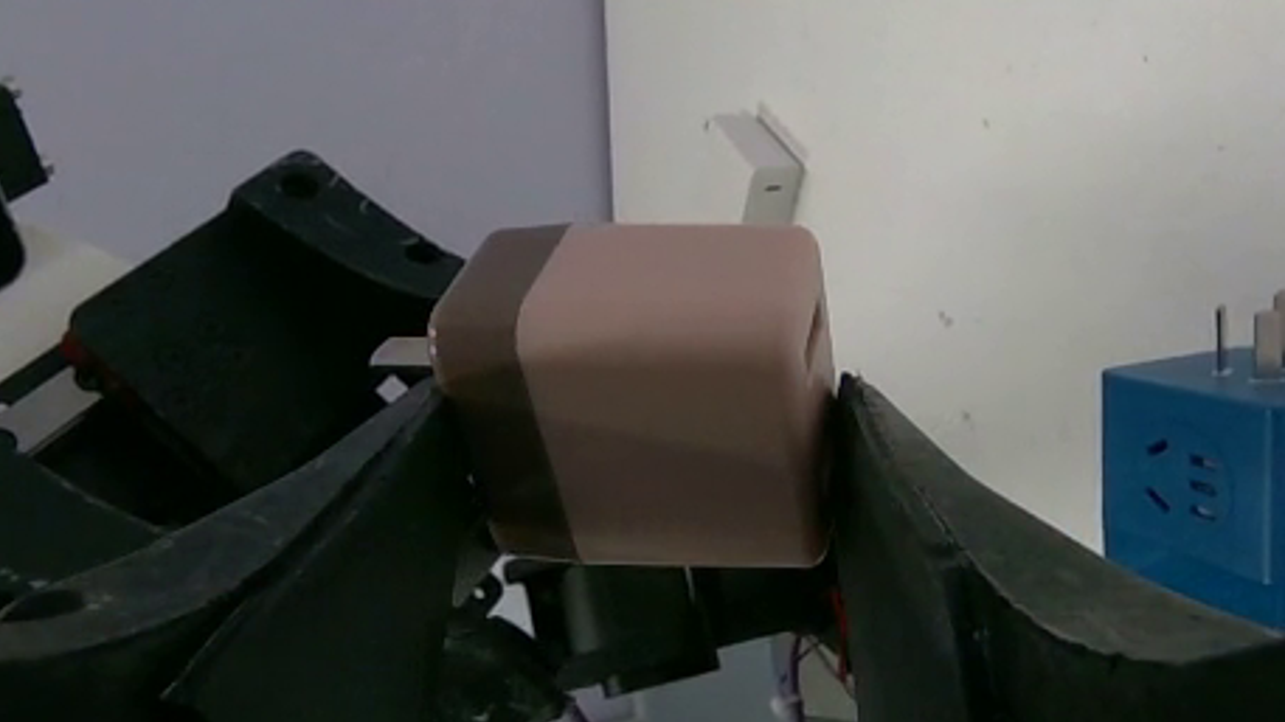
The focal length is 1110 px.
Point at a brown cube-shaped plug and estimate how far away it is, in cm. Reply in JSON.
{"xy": [639, 375], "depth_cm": 12.7}
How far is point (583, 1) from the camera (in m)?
0.79
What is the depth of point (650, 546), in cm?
14.3
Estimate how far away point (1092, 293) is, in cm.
37.9
